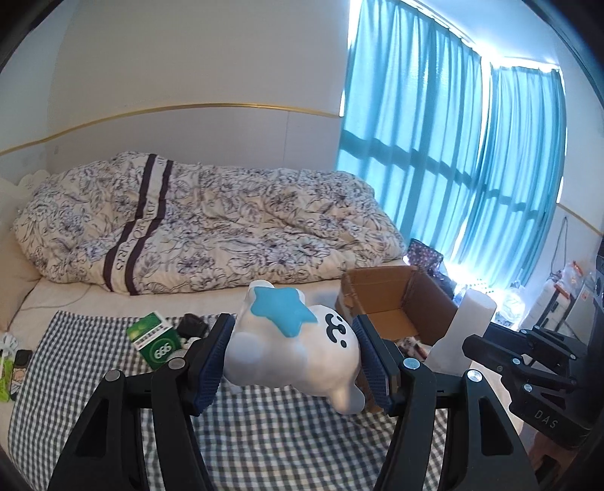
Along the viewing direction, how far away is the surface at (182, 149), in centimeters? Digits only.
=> 110.1
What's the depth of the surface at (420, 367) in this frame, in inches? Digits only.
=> 2.8
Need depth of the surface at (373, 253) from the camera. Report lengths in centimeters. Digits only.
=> 72.1
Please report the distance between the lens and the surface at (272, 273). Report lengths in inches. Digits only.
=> 26.0
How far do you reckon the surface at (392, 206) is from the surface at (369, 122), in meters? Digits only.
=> 0.677
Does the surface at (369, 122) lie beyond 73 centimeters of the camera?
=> yes
